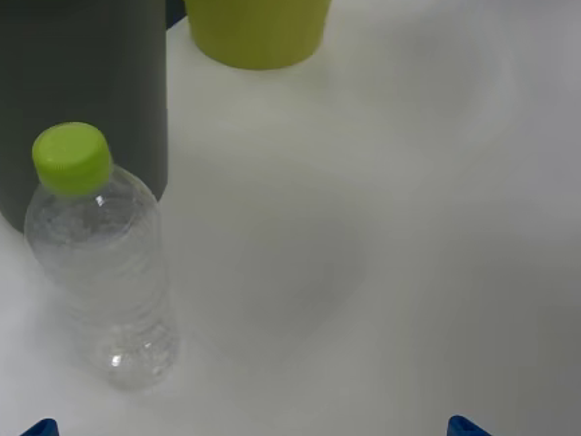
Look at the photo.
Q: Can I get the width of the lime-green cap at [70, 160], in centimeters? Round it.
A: Just about 3 cm.
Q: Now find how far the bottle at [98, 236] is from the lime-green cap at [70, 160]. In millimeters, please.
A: Roughly 40 mm.
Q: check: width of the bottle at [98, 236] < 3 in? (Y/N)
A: Y
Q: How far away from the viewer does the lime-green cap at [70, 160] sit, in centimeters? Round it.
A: About 22 cm.
